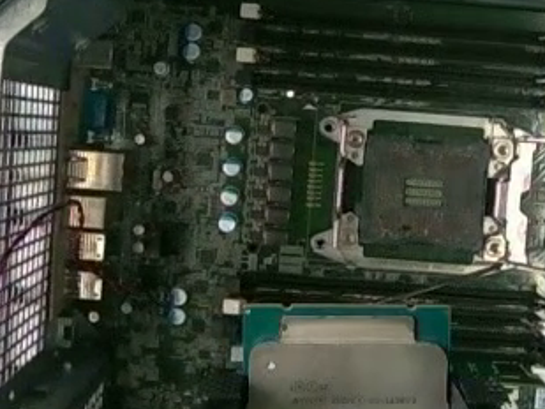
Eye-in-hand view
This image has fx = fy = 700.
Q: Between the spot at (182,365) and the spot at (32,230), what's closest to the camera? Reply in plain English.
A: Comparing how far the spot at (182,365) and the spot at (32,230) are from the camera, the nearer is the spot at (32,230).
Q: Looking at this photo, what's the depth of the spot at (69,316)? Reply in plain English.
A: The depth at the spot at (69,316) is 330 millimetres.
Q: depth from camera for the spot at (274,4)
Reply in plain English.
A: From the lens, the spot at (274,4) is about 325 millimetres away.
